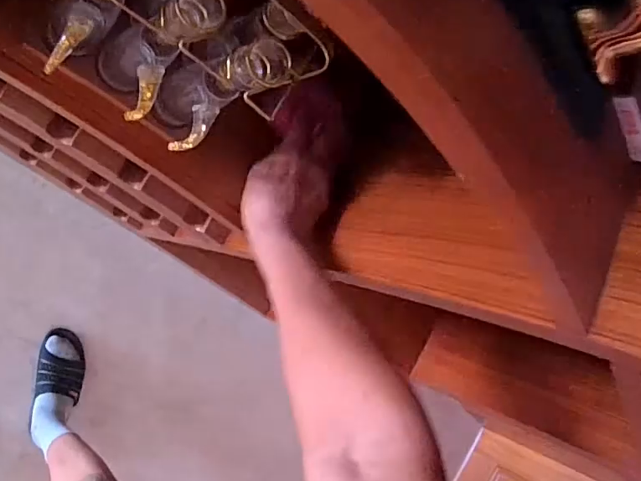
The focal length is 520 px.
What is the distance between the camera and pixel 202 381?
1239 mm

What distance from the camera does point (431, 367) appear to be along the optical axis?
2.664 feet

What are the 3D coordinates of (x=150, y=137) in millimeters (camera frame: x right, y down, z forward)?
(-155, -100, 461)

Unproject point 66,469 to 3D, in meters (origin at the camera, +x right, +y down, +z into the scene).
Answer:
(-0.420, 0.386, 0.731)

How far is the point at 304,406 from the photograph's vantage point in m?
0.342

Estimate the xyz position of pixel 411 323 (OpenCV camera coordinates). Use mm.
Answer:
(162, 140, 893)

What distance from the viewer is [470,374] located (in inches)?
29.86

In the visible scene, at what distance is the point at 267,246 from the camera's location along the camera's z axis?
456 mm

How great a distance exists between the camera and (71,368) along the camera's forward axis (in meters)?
0.960

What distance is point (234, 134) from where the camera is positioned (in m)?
0.528

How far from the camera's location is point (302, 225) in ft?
1.664

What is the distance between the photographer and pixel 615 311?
11.90 inches
